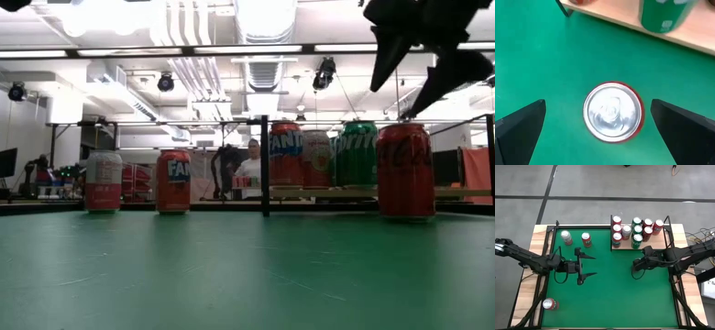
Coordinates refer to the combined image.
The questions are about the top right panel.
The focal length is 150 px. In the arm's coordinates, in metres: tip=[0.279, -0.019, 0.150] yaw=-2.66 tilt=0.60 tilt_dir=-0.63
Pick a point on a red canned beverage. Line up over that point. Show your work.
Red canned beverage: pixel (613, 112)
Spot straight below the gripper: (609, 107)
Offset right in the picture ~ 0.004 m
Offset up in the picture ~ -0.004 m
Picture right, in the arm's axes = (cos(yaw), sin(yaw)) = (cos(-2.66), sin(-2.66)) = (-0.886, -0.463)
Picture up, in the arm's axes = (-sin(yaw), cos(yaw)) = (0.463, -0.886)
Move = offset right * picture right + offset up * picture up = 0.004 * (-0.886, -0.463) + (-0.004) * (0.463, -0.886) = (-0.005, 0.002) m
Target = tip + move = (0.279, -0.019) + (-0.005, 0.002) = (0.274, -0.017) m
Length of the move = sqrt((-0.005)**2 + 0.002**2) = 0.005 m
Already lined up (within 0.02 m)? 0.005 < 0.02, so yes
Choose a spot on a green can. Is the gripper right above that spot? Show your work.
Green can: pixel (666, 16)
Spot straight below the gripper: (609, 107)
Offset right in the picture ~ 0.065 m
Offset up in the picture ~ 0.108 m
Picture right, in the arm's axes = (cos(yaw), sin(yaw)) = (cos(-2.66), sin(-2.66)) = (-0.886, -0.463)
Picture up, in the arm's axes = (-sin(yaw), cos(yaw)) = (0.463, -0.886)
Move = offset right * picture right + offset up * picture up = 0.065 * (-0.886, -0.463) + 0.108 * (0.463, -0.886) = (-0.008, -0.126) m
Target = tip + move = (0.279, -0.019) + (-0.008, -0.126) = (0.271, -0.145) m
Length of the move = sqrt((-0.008)**2 + (-0.126)**2) = 0.126 m
Lined up (within 0.02 m)? 0.126 >= 0.02, so no
